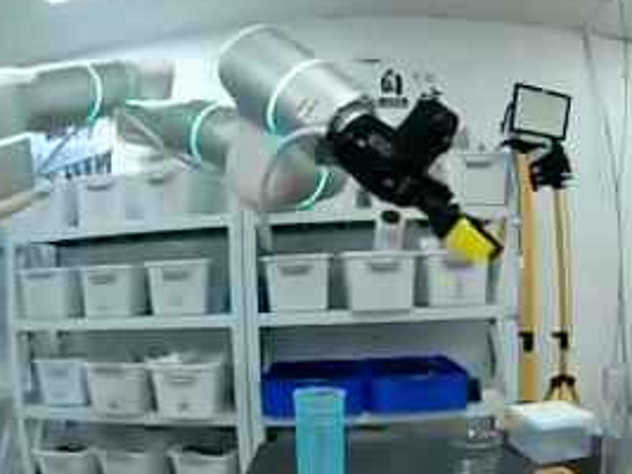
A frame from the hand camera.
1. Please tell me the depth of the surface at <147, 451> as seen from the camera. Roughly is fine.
about 2.0 metres
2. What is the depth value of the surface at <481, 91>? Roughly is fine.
about 2.7 metres
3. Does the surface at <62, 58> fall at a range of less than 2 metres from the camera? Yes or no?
no
